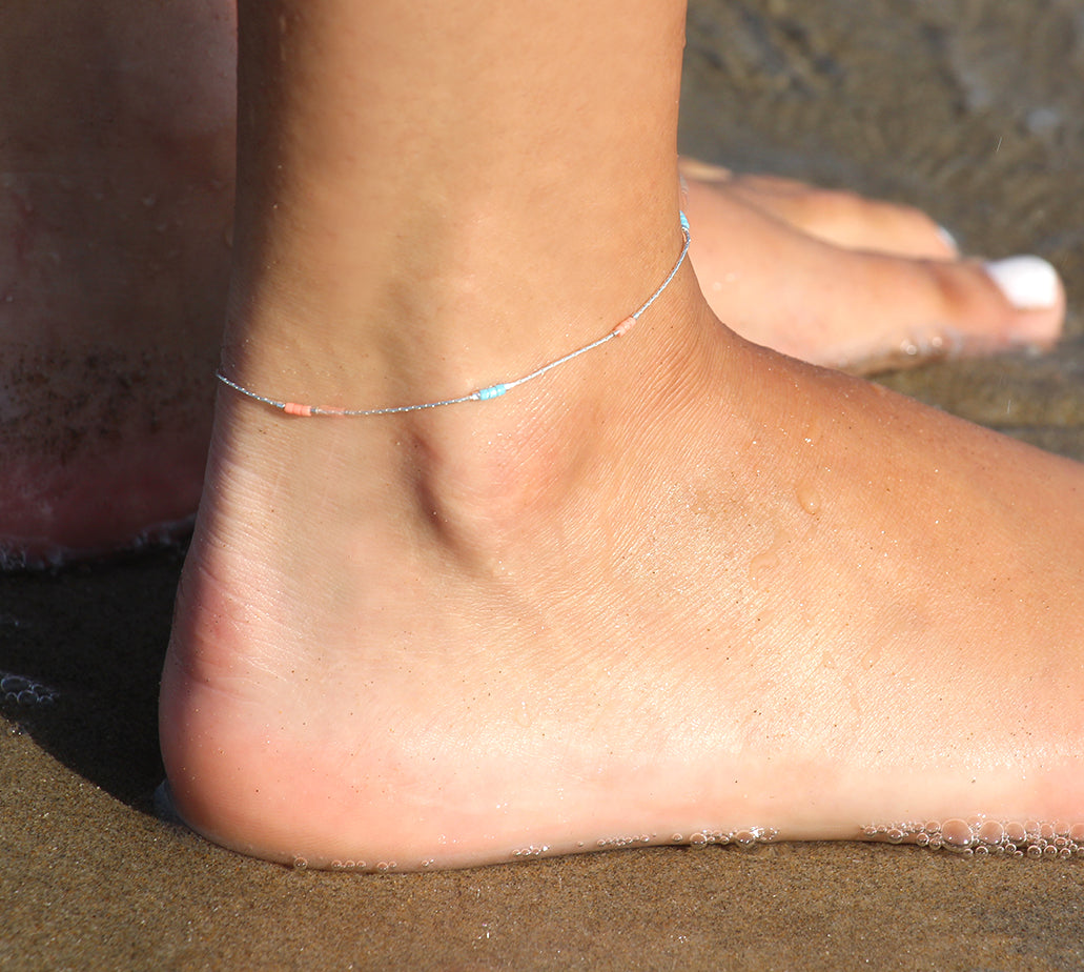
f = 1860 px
Q: Where along the depth axis is the anklet at x=482, y=391, counting from the camera?
A: Roughly 297 mm from the viewpoint.
